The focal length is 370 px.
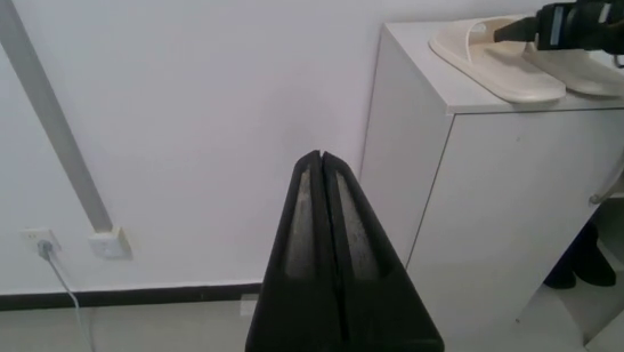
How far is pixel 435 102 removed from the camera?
15.95 inches

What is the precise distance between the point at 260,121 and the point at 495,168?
0.399 metres

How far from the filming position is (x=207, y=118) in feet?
2.164

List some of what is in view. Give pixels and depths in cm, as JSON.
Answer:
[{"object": "wall", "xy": [189, 108], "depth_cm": 64.2}]

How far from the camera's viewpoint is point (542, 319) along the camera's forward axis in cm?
88.6

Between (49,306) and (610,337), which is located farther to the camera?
(49,306)

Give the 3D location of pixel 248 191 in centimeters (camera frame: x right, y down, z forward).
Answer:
(-13.6, 3.3, 78.2)

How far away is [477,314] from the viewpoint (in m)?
0.673

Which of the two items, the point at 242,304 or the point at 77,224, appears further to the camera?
the point at 242,304

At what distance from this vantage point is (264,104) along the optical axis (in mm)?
655

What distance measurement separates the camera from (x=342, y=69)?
2.065 feet

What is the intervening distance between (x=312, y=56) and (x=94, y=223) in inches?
22.51

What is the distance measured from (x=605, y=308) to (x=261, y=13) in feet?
2.900

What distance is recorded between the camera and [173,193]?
2.506 feet

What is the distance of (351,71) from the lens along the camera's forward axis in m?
0.634

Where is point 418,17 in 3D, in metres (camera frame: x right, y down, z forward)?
(0.162, -0.244, 0.588)

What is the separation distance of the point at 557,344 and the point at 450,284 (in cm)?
47.2
